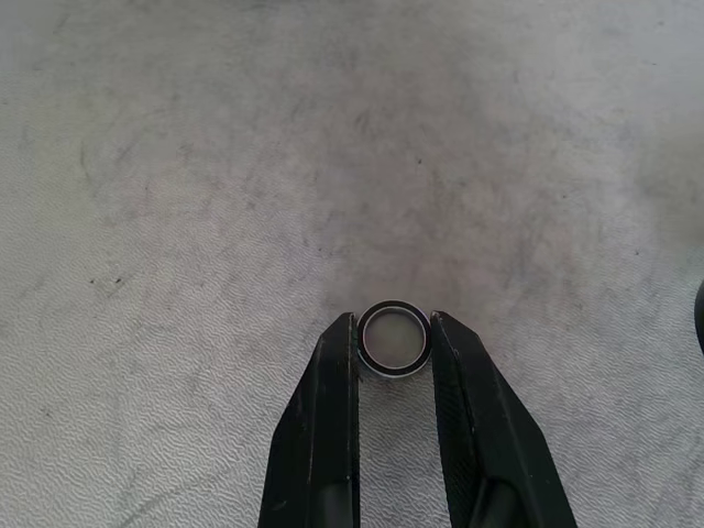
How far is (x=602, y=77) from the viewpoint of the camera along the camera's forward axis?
5.92 inches

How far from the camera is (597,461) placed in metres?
0.107

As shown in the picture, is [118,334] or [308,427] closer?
[308,427]

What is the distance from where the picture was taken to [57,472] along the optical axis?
0.103 meters

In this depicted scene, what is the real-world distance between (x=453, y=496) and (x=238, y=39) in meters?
0.158

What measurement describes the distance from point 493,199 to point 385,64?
0.063m

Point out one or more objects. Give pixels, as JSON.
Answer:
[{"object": "small black-rimmed metal ring", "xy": [394, 351]}]

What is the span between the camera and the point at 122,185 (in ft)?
0.436

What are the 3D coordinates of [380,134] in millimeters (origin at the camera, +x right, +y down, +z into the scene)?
(11, -42, 142)

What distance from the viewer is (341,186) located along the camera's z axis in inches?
5.32

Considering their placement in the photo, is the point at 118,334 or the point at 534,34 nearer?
the point at 118,334

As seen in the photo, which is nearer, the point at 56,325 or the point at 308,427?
the point at 308,427

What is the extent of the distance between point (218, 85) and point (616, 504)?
167 mm

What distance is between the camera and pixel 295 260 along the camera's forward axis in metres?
0.126

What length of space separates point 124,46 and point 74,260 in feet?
0.267

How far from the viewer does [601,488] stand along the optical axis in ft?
0.342

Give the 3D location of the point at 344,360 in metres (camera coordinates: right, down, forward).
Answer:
(0.000, 0.018, 0.081)

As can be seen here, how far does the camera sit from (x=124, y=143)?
13.8 cm
